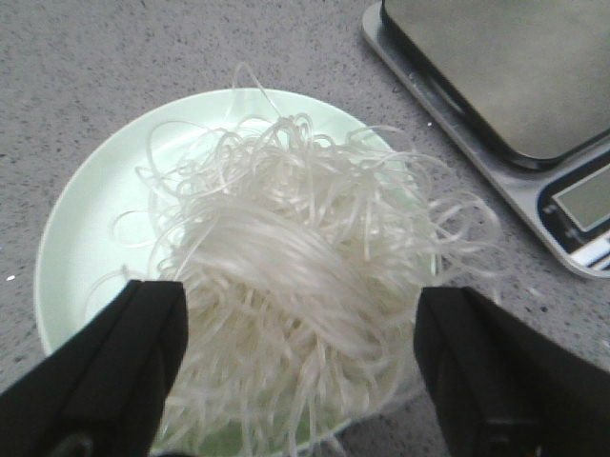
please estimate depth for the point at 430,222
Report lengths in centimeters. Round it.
Somewhere near 22 cm.

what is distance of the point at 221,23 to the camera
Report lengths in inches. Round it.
Its depth is about 13 in.

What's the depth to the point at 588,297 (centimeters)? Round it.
23 cm from the camera.

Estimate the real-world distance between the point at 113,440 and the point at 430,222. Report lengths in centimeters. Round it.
About 18 cm apart.

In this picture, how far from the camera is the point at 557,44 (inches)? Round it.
Roughly 10 in from the viewpoint.

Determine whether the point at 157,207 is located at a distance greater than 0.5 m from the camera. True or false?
false

